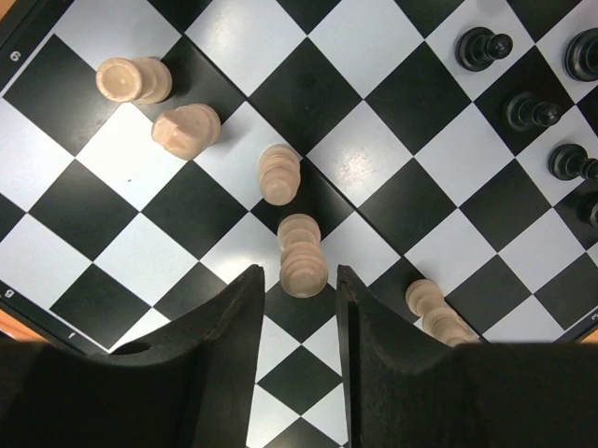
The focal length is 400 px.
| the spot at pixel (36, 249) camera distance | 170mm |
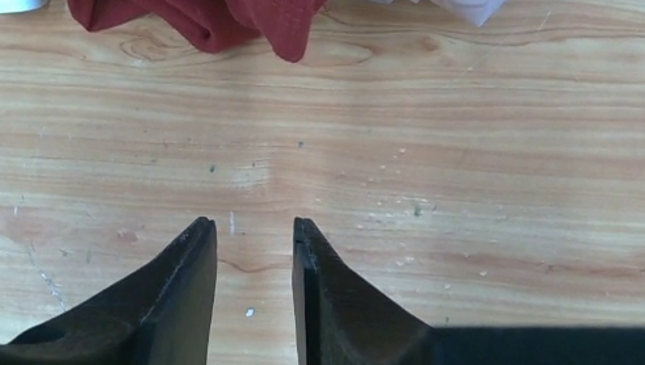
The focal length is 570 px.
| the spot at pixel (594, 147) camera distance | 302mm |
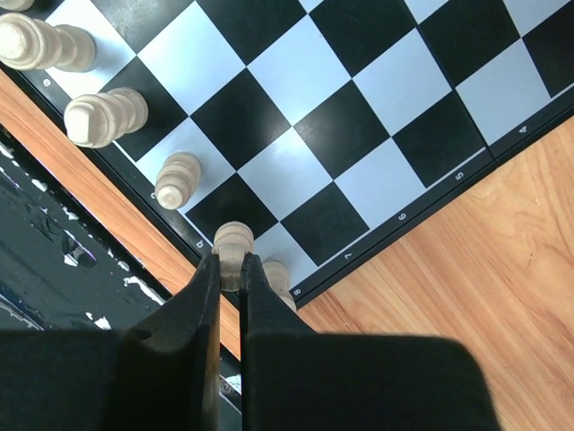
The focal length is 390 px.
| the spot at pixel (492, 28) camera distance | 165mm |
